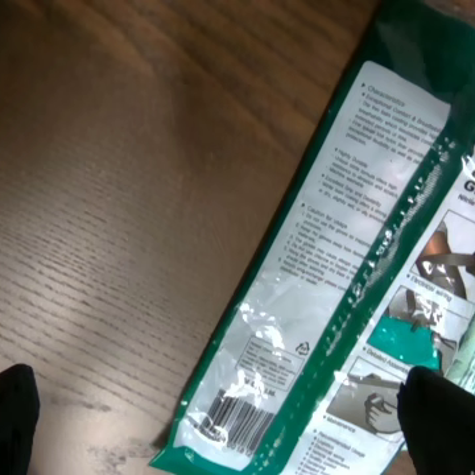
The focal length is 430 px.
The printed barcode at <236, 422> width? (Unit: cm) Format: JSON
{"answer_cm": 4}
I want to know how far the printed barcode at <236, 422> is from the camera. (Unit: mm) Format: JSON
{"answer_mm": 251}
